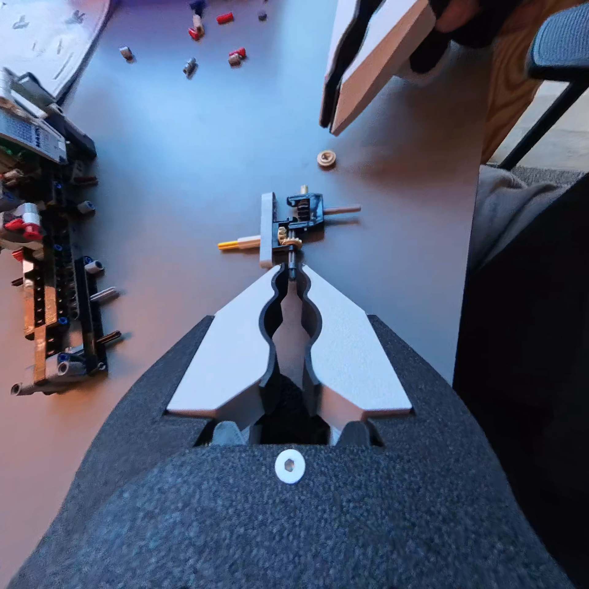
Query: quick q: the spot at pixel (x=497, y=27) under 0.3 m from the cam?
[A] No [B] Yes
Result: B
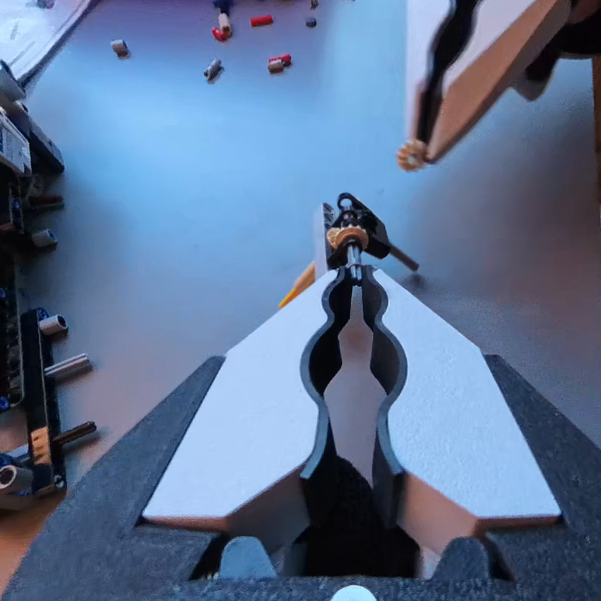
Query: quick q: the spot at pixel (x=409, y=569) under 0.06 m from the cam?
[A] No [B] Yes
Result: A
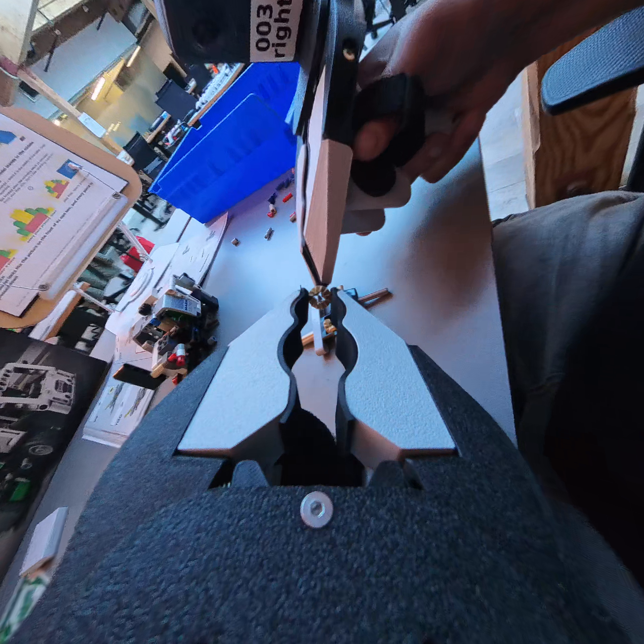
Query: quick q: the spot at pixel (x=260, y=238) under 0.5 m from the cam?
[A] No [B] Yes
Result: B
